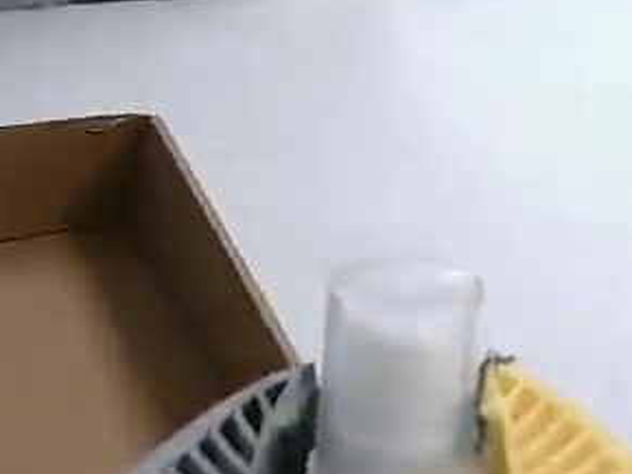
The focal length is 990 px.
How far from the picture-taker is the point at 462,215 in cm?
43.2

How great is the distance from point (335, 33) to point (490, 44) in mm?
91

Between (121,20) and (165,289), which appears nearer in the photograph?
(165,289)

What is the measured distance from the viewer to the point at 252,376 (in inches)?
12.40

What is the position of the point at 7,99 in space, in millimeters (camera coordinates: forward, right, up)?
(432, -129, 59)

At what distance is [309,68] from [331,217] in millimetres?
107

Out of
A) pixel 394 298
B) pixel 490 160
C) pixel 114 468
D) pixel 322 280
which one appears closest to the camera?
pixel 394 298

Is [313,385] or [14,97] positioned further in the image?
[14,97]

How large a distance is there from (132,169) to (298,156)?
0.094 m

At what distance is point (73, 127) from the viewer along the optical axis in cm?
35.0

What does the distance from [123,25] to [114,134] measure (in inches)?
5.79

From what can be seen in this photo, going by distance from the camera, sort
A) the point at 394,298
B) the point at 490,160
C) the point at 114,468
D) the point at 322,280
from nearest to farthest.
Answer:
the point at 394,298
the point at 114,468
the point at 322,280
the point at 490,160

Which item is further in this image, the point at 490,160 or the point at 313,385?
the point at 490,160

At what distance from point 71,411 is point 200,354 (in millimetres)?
45

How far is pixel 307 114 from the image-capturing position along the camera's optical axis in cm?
46.4

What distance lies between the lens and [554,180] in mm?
464

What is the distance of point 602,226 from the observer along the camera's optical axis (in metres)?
0.446

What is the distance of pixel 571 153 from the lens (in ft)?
1.585

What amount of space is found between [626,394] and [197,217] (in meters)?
0.176

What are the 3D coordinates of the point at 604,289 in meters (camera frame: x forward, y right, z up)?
(0.415, 0.124, -0.023)

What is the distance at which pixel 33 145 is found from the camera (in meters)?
0.348

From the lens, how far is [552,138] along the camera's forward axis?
0.489 metres

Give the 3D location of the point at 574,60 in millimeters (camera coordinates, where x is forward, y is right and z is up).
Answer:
(548, 147, 101)
